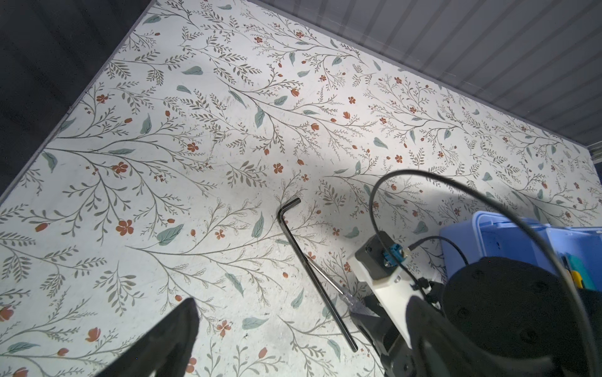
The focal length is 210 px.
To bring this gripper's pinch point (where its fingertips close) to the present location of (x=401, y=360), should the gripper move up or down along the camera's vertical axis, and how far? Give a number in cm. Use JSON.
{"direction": "down", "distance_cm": 9.2}

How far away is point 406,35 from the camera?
18.99 inches

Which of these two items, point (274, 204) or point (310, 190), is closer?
point (274, 204)

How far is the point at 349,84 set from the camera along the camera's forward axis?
0.438 meters

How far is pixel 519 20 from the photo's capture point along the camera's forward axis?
0.419m

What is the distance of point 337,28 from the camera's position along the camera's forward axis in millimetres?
501

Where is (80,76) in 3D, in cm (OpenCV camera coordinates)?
(-34.6, -16.4, 33.0)

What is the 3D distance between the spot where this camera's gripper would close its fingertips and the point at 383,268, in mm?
132

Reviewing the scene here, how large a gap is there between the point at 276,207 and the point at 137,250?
176 millimetres

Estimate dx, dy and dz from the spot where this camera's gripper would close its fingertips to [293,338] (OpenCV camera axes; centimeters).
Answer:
(-0.9, 12.4, 17.1)

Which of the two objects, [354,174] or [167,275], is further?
[354,174]

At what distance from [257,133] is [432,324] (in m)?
0.321

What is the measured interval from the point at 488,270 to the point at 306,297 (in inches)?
8.04

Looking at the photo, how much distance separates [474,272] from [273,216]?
0.752 feet

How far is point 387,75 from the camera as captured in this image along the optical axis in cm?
47.8

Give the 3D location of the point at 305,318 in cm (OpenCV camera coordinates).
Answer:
(0.6, 15.7, 27.6)

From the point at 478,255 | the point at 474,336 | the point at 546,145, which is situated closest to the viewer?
the point at 474,336

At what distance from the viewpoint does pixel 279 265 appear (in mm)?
289

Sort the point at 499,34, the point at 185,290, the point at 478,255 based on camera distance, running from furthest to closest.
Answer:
the point at 499,34 → the point at 478,255 → the point at 185,290

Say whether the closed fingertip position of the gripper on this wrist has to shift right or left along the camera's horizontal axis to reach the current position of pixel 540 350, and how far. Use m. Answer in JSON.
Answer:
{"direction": "right", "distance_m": 0.120}

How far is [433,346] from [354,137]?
0.352 metres

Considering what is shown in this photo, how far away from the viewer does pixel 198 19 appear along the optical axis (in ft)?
1.284

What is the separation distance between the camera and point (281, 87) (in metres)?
0.390

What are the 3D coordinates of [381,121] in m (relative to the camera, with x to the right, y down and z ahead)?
(0.160, -0.126, 0.426)

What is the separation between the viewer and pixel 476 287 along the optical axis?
0.458ft

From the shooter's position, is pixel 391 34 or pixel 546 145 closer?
pixel 391 34

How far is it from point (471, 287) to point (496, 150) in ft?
1.660
